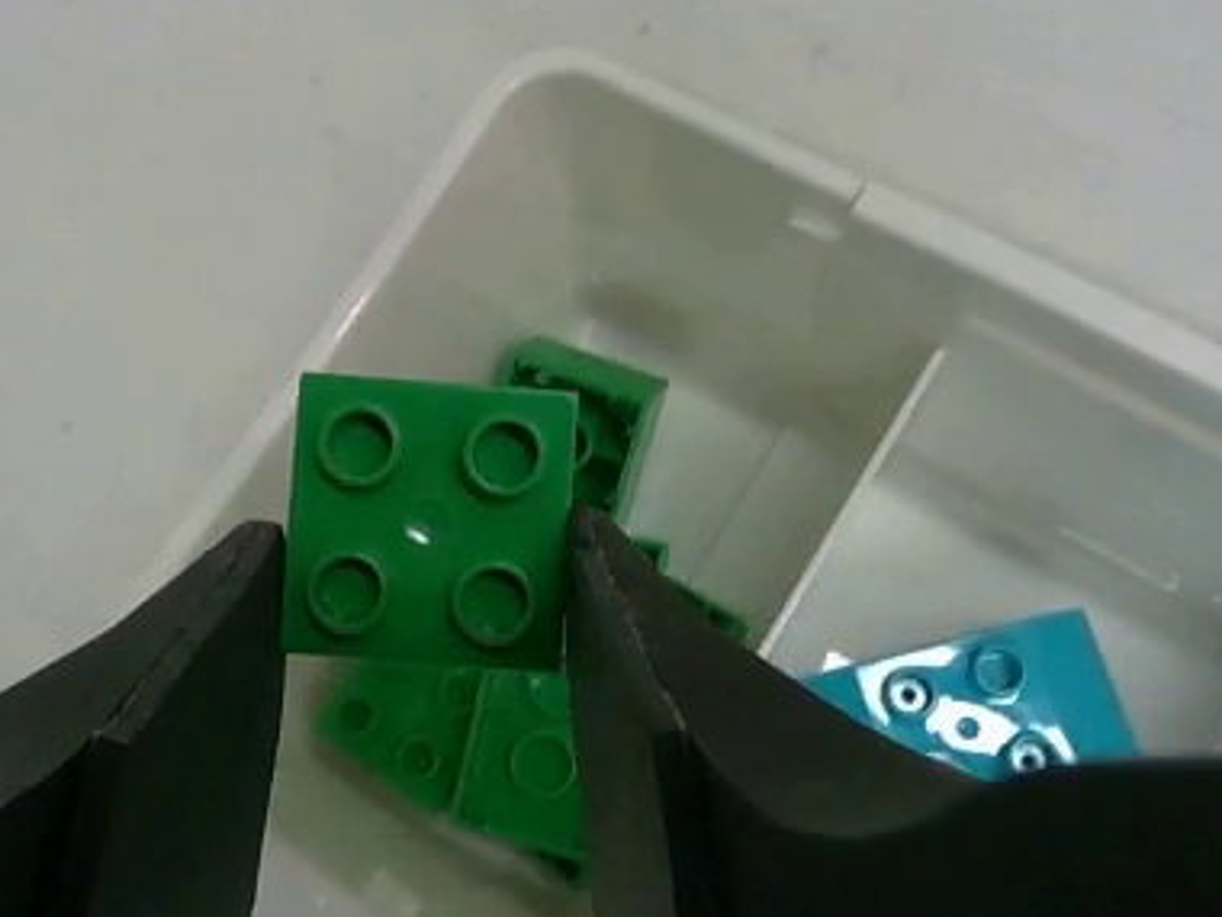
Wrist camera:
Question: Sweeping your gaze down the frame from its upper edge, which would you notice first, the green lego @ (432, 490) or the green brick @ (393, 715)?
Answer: the green lego

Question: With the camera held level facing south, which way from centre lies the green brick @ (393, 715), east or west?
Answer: east

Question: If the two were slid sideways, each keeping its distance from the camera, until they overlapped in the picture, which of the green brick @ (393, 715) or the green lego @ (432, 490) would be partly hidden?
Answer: the green brick

